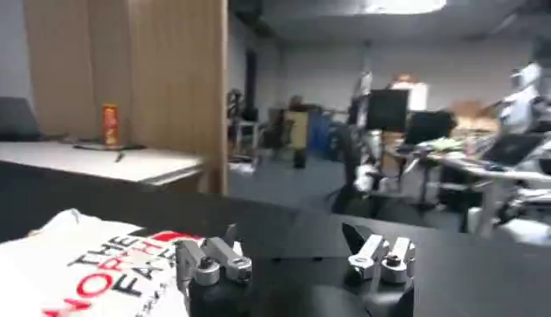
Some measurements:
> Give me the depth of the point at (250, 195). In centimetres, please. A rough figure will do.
343 centimetres
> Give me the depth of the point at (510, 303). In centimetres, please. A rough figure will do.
34 centimetres
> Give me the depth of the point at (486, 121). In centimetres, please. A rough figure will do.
593 centimetres
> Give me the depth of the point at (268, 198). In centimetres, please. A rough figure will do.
339 centimetres
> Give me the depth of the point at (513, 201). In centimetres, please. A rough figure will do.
161 centimetres
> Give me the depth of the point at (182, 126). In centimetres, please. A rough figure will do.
160 centimetres
